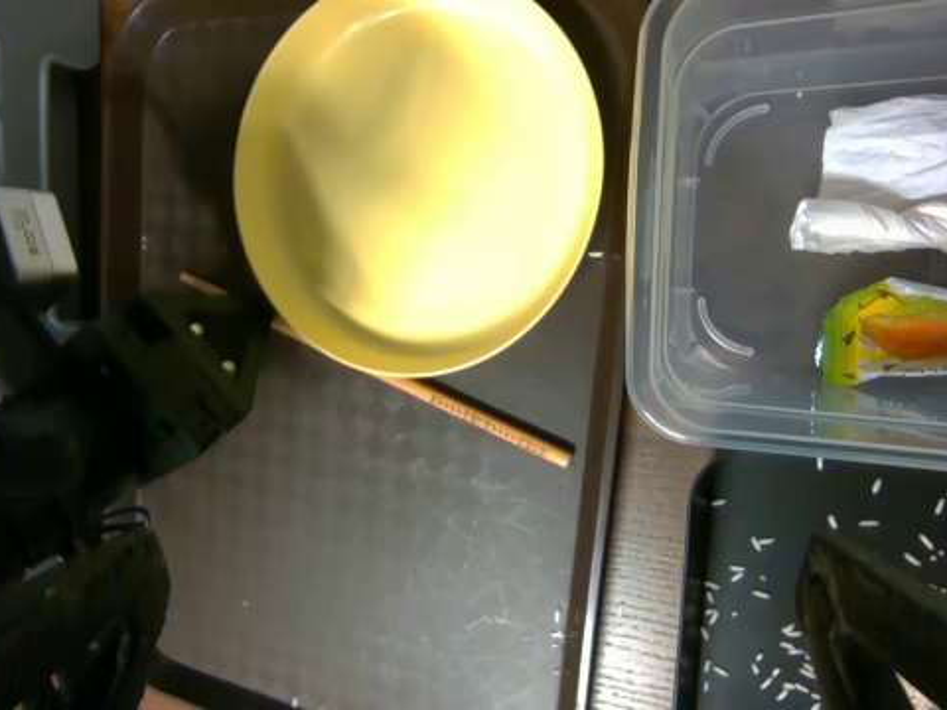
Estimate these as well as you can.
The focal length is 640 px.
In the approach direction, what's the distance between the fingertips and the tray @ column 385, row 545, in centimetres? Answer: Looks like 19.3 cm.
Relative to the gripper, how far over to the left or right is the tray @ column 385, row 545, in centimetres? Answer: Close to 4.8 cm left.
